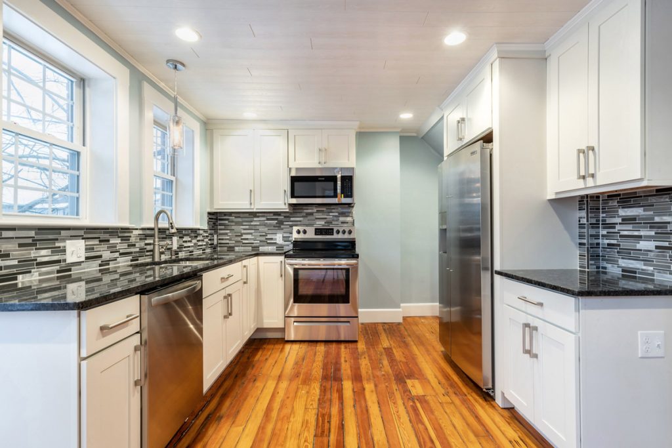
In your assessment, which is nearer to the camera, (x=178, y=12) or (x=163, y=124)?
(x=178, y=12)

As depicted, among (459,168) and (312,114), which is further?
(312,114)

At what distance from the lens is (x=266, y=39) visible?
189cm

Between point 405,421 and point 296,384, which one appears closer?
point 405,421

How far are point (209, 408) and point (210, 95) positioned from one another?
249 cm

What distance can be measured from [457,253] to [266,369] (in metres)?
1.80

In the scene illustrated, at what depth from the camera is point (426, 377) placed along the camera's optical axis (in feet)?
7.70

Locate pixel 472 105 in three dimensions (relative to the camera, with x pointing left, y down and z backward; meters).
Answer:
(-1.05, -0.91, -2.32)

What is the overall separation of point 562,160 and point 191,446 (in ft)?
8.75

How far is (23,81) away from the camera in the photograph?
158 cm

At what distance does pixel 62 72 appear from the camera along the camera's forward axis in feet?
5.88

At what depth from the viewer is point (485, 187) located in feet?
6.68

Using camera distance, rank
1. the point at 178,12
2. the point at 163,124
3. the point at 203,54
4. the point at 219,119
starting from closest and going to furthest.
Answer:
the point at 178,12 → the point at 203,54 → the point at 163,124 → the point at 219,119

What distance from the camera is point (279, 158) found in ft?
11.1

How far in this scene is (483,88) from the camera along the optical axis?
215 centimetres

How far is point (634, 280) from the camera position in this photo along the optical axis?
1608 mm

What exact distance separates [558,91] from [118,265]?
2997 millimetres

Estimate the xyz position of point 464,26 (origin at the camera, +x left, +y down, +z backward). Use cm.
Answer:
(-76, -117, -179)

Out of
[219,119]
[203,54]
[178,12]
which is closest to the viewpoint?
[178,12]

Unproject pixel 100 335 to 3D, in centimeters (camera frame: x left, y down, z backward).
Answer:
(84, 40, -108)

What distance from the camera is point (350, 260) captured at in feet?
9.96

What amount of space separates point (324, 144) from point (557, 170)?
87.0 inches

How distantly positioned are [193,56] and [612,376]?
2972mm
